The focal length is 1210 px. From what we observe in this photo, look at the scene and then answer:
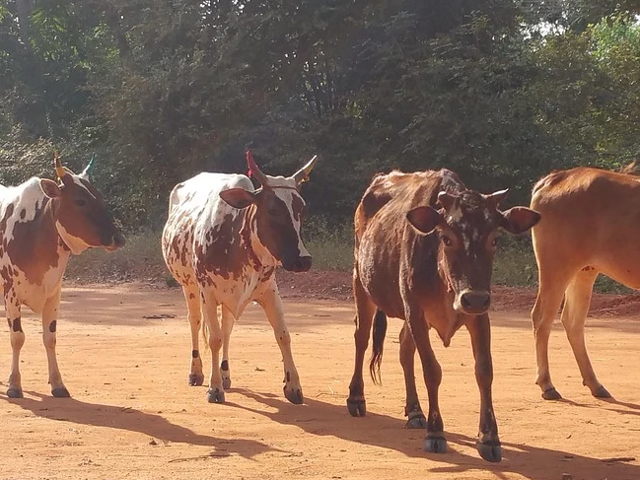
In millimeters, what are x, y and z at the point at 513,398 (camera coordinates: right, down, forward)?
(1501, 1235, 9320)

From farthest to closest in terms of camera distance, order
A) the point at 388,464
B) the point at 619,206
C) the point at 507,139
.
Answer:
the point at 507,139 > the point at 619,206 > the point at 388,464

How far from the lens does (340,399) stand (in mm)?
9556

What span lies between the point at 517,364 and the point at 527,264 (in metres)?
9.23

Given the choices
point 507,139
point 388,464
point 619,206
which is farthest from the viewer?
point 507,139

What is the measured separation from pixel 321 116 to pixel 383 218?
19718 mm

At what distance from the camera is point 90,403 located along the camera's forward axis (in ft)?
31.2

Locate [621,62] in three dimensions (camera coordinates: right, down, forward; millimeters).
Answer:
(5749, -3390, 22737)

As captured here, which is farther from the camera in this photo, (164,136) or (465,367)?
(164,136)

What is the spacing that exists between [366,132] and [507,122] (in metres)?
4.12

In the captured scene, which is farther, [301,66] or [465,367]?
[301,66]

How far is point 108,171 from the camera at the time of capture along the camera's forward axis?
29.8m

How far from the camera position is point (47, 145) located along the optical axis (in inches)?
1196

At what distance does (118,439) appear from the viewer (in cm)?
798

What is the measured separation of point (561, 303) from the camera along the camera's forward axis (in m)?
9.97

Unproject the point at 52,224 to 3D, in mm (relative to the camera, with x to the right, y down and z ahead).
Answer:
(-2181, -129, 10113)

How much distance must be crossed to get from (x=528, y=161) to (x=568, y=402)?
15477mm

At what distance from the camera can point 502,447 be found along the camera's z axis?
7.50 metres

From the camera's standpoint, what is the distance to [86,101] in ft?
116

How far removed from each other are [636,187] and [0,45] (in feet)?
99.7

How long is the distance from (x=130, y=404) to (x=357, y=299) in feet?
6.47

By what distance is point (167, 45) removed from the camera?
89.9ft

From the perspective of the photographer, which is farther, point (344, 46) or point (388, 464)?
point (344, 46)
